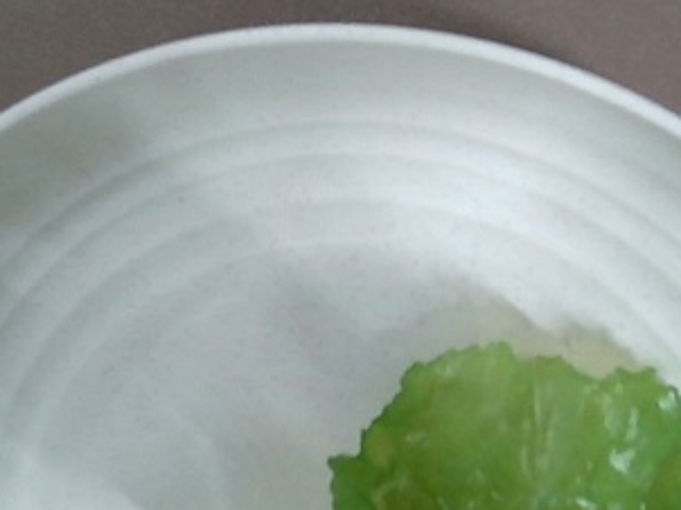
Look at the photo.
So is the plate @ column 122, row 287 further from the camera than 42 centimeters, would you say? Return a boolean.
False
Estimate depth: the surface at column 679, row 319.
About 15.6 centimeters.
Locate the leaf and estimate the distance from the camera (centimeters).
column 576, row 475, 14.9 centimeters
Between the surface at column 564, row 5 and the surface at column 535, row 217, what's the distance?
About 3.9 centimeters.
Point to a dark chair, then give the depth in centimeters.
Not in this picture.
